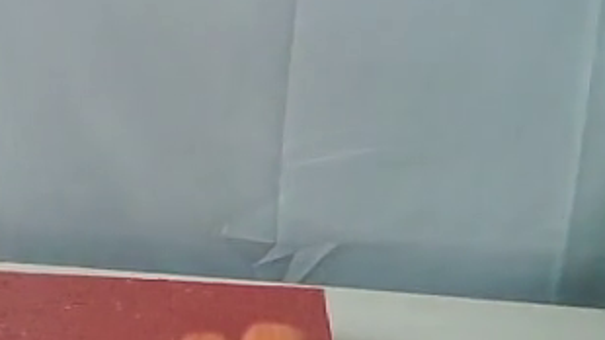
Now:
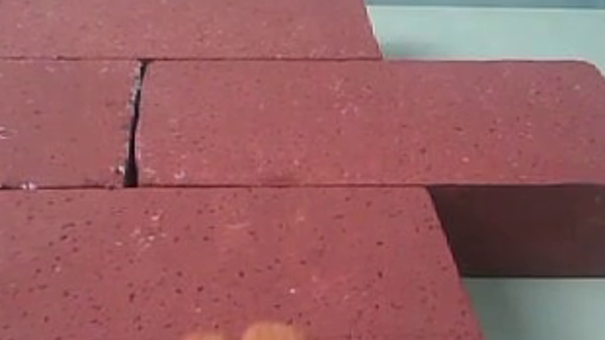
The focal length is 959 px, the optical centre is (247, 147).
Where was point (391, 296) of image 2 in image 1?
out of view
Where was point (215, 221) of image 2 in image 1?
out of view
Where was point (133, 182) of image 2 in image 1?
out of view
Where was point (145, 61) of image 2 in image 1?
out of view
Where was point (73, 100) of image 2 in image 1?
out of view
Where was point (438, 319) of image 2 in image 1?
out of view
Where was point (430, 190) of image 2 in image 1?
out of view
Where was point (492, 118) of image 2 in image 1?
out of view
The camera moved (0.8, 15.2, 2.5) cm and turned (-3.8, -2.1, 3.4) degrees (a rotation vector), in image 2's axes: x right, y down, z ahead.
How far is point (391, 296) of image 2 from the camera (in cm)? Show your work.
Same point in image 1: out of view, so can't triangulate
Depth ≈ 33.9 cm
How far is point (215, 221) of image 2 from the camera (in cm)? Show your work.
Same point in image 1: out of view, so can't triangulate
Depth ≈ 37.5 cm
